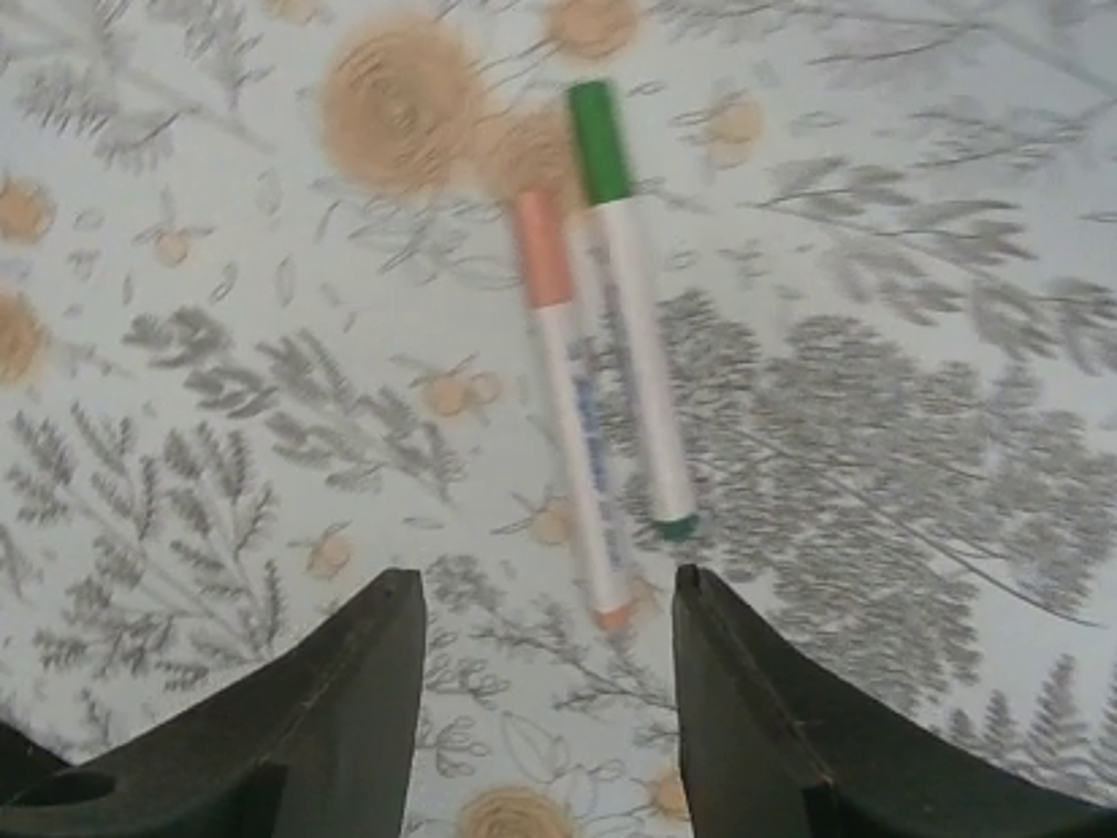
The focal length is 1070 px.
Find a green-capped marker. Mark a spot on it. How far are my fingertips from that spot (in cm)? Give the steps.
Where the fingertips would meet: pixel (546, 591), depth ≈ 14.9 cm
Green-capped marker: pixel (605, 177), depth ≈ 27.3 cm
Forward = object depth - fingertip depth = 27.3 - 14.9 = 12.4 cm
Right of the fingertips ≈ 1.4 cm
Down from the fingertips ≈ -9.0 cm
Total distance = √(forward² + right² + down²) = √(12.4² + 1.4² + (-9.0)²) = 15.4 cm
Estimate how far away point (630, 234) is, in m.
0.277
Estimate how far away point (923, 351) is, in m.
0.281
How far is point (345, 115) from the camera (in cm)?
28.8
